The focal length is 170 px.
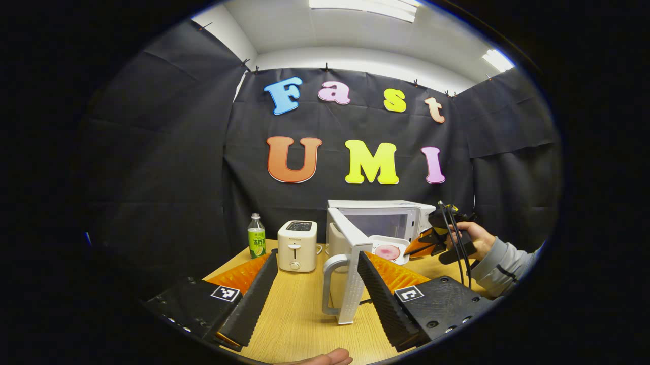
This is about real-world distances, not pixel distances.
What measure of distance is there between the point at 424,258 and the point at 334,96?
113.4cm

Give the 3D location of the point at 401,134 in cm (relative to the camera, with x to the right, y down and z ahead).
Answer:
(52.0, -38.0, 93.3)

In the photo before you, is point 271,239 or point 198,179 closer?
point 198,179

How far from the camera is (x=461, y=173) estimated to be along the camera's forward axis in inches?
34.22

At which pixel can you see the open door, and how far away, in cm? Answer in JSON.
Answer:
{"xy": [350, 274], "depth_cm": 18.7}

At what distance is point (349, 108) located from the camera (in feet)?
3.057

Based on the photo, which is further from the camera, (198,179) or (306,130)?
(306,130)

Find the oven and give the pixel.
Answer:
[381, 218]

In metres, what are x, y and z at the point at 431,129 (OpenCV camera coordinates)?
(0.799, -0.463, 0.923)

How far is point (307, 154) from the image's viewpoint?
86.8 cm

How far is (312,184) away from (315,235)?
1.418 feet

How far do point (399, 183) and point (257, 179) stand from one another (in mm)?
815

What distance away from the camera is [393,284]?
0.079 meters

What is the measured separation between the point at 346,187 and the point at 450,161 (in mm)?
837

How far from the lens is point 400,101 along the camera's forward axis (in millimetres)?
941

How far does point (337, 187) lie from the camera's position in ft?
2.890

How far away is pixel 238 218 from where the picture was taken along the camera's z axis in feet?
2.525

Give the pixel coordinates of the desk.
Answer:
(294, 324)

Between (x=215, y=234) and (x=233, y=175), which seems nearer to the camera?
(x=215, y=234)

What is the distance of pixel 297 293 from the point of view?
32.6cm
